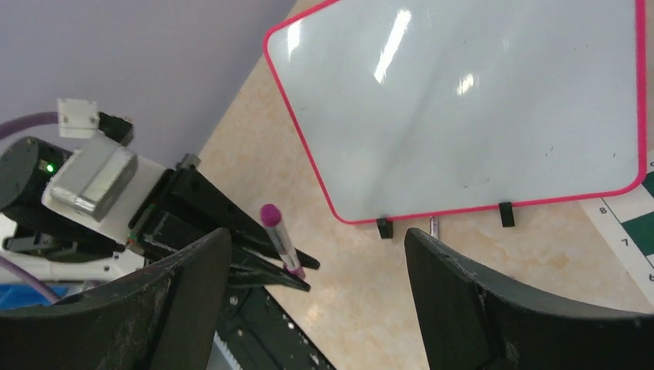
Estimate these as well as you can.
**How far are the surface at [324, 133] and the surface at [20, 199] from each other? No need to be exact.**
30 centimeters.

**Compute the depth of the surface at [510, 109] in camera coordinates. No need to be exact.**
33 centimeters.

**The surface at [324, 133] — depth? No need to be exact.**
43 centimeters.

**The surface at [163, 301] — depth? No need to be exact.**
8 centimeters.

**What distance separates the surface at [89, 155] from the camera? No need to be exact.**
18 centimeters.

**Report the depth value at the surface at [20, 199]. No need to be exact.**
22 centimeters.

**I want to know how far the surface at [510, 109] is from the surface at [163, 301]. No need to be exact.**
35 centimeters.

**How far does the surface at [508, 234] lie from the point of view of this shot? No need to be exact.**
40 centimeters.

